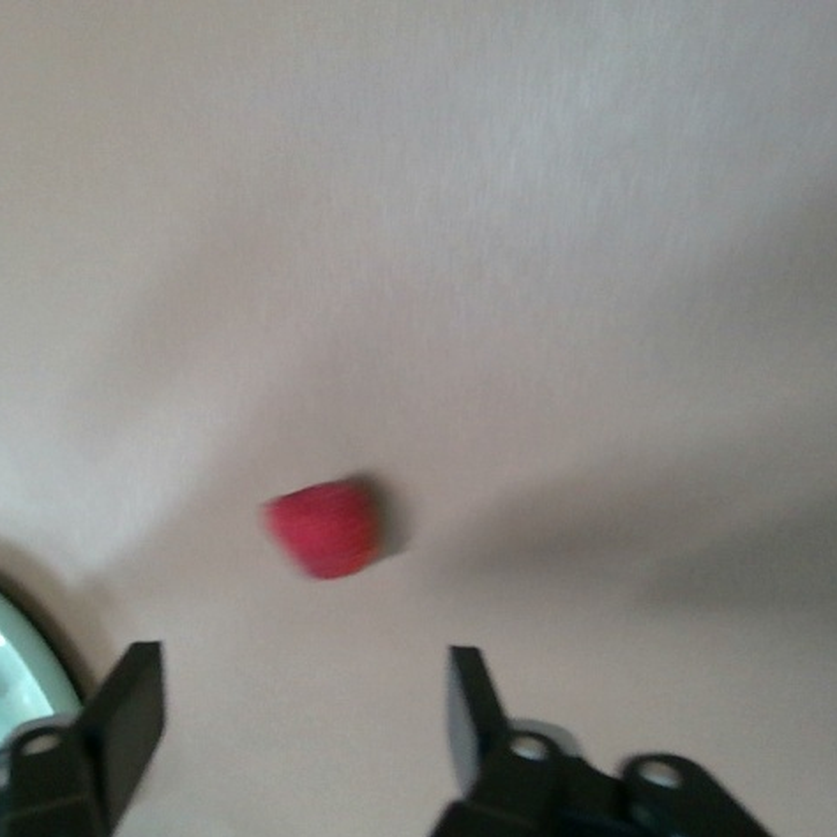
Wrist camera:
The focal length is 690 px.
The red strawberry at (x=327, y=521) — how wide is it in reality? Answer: Maybe 34 millimeters.
